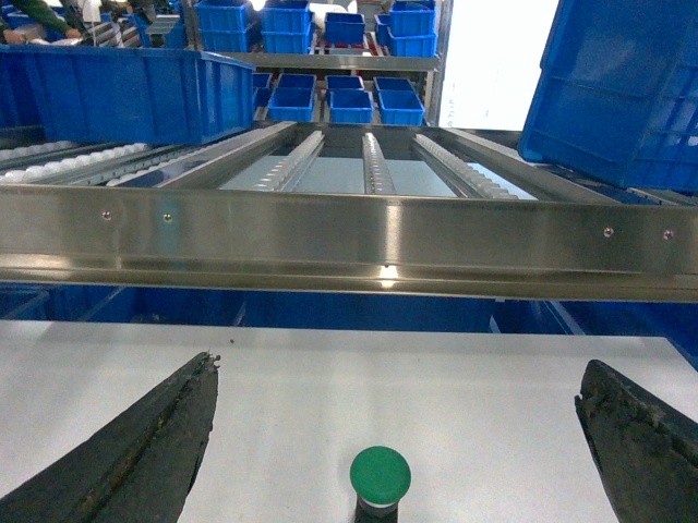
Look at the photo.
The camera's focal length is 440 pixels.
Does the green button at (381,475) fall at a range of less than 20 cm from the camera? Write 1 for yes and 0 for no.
0
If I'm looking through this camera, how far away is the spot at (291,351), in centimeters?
roughly 47.1 cm
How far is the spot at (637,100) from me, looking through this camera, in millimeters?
roughly 452 mm
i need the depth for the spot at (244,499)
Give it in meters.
roughly 0.323 m
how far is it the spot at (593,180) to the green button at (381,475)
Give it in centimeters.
roughly 47.1 cm
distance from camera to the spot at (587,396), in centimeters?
roughly 9.6 cm
